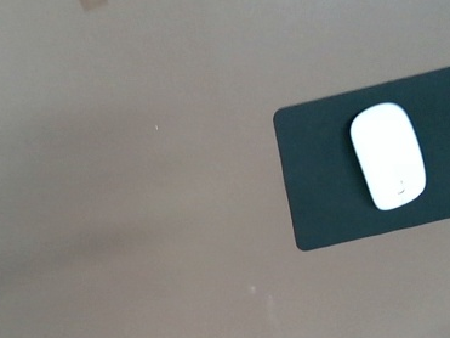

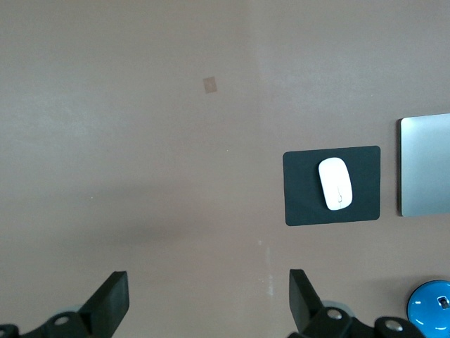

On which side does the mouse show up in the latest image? right
